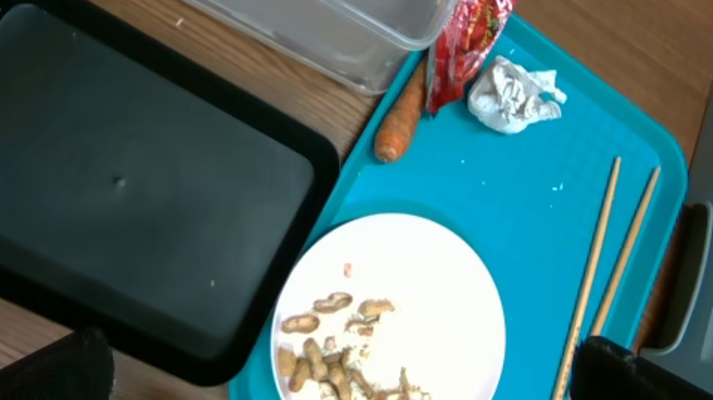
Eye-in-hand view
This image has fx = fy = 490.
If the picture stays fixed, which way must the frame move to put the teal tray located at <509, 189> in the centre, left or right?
right
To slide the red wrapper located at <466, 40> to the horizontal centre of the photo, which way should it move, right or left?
left
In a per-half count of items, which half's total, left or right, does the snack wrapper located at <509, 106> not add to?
left
